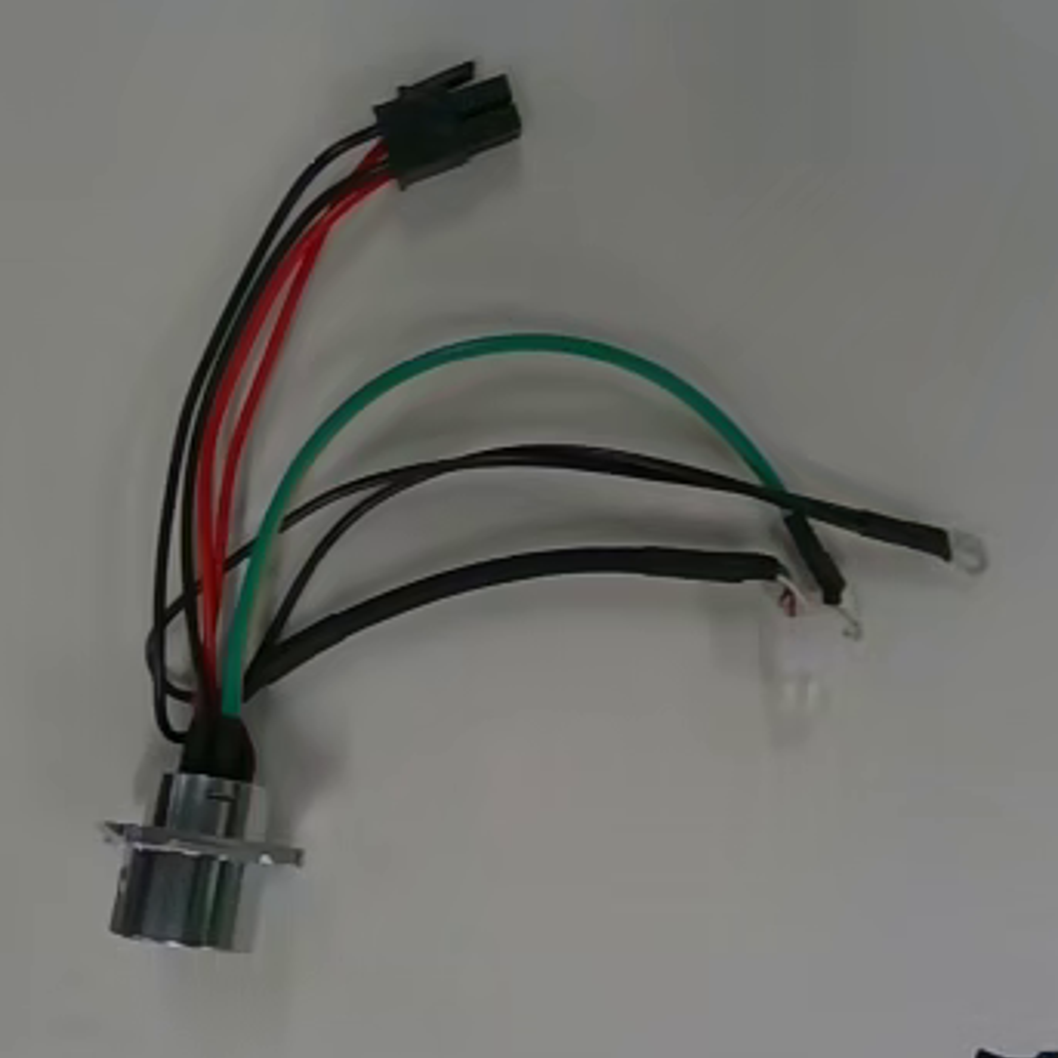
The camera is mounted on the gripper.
To grasp the black plug @ (448, 134), what opening width is needed in inches? Tell me briefly.
Answer: Probably around 0.7 inches.
What's the overall length of the black plug @ (448, 134) in inches? Tell me briefly.
Answer: It's about 1.0 inches long.
What's the distance from my viewpoint to the black plug @ (448, 134) in inches? Tell me briefly.
Answer: 8.4 inches, roughly.
